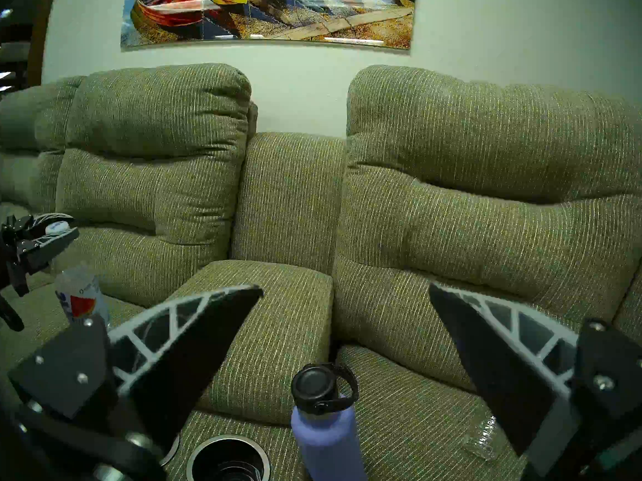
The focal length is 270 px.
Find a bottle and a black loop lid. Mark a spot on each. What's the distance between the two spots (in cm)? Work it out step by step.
Bottle: at (325, 432), depth ≈ 24.9 cm
Black loop lid: at (315, 390), depth ≈ 25.1 cm
Gap in the image plane ≈ 5.1 cm
Depth gap = 25.1 − 24.9 = 0.2 cm
Distance = √(gap in the image plane² + depth gap²) = √(5.1² + 0.2²) = 5.1 cm
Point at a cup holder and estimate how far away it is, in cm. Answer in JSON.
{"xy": [229, 465], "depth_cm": 30.9}
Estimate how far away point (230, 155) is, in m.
0.680
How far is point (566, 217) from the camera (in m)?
0.459
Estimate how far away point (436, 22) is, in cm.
83.9
